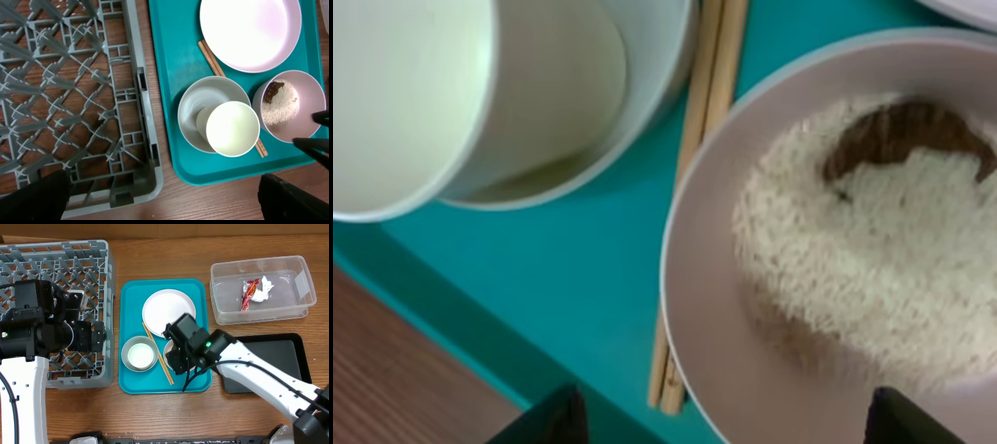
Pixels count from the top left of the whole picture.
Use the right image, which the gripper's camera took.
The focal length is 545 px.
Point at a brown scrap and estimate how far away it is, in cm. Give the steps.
Position in the image: (910, 138)
Edge pixels: (837, 140), (987, 140)
Size in the image = 987 - 837 = 150 px
True size ≈ 4.0 cm
Distance from the camera = focal length × true size / size in the image = 545 × 4.0 / 150 = 14.5 cm
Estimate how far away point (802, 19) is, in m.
0.17
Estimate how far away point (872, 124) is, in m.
0.15
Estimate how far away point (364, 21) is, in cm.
10.5
